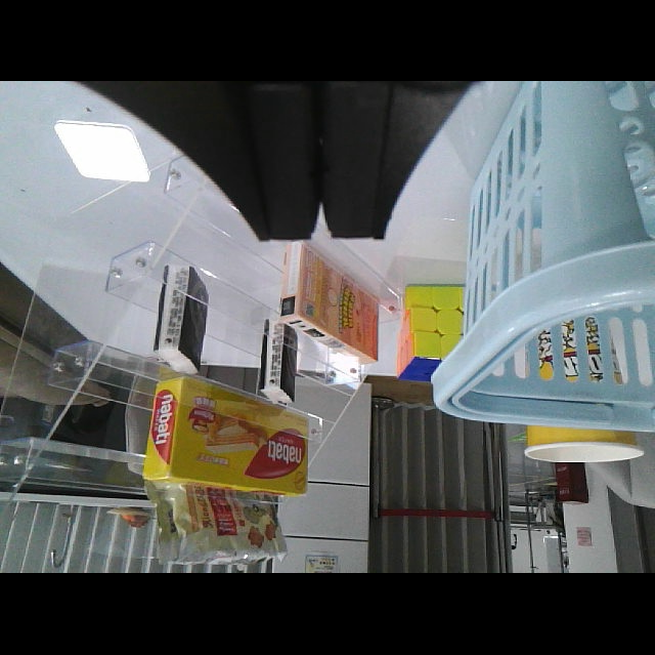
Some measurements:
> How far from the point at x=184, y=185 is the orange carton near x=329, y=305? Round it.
18 centimetres
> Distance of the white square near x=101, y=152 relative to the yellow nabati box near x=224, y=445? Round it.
28 centimetres
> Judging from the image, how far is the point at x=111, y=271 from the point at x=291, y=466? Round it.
28 centimetres
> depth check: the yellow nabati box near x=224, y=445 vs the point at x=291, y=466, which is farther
the point at x=291, y=466
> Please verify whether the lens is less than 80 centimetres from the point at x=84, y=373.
yes
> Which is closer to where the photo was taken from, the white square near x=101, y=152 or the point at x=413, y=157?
the point at x=413, y=157
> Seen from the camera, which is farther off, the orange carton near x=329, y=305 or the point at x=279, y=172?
the orange carton near x=329, y=305
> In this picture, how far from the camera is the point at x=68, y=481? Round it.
42 centimetres
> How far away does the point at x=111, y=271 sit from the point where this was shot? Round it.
40 centimetres
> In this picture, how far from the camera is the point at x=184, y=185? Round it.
44 centimetres
